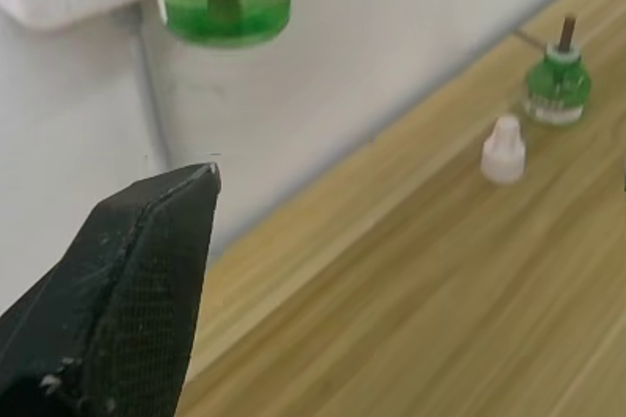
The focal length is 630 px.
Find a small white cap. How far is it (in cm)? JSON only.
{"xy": [504, 154], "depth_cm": 38.1}
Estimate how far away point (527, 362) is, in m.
0.31
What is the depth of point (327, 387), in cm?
31.1
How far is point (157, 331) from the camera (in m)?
0.07
